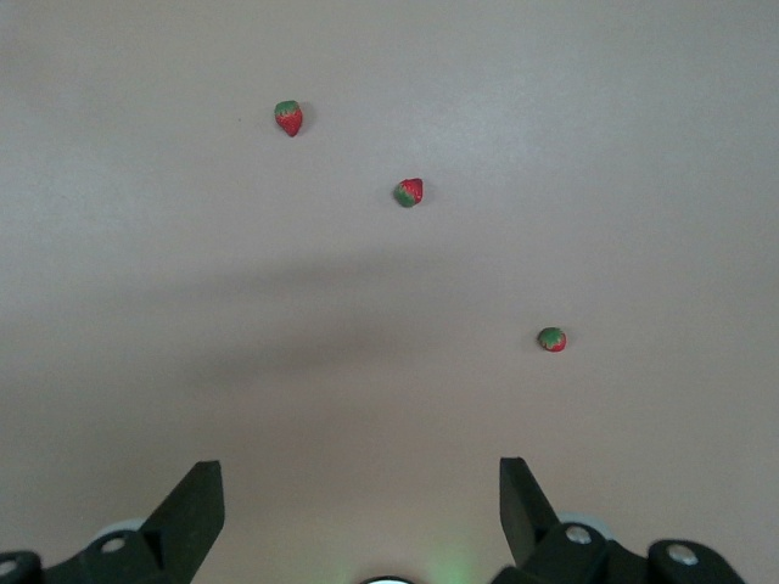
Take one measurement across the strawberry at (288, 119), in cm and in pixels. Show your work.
Actual size ≈ 3.5 cm
Edges: (288, 101), (288, 133)
Size in pixels = 133 - 101 = 32 px
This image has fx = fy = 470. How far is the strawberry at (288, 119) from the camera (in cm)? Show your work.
Distance = focal length · actual size / size in pixels = 470 · 3.5 / 32 = 51.4 cm
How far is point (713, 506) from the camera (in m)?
0.668
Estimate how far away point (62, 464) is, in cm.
67.5
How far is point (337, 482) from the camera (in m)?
0.674
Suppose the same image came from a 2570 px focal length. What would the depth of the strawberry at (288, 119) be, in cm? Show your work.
Distance = focal length · actual size / size in pixels = 2570 · 3.5 / 32 = 281.1 cm
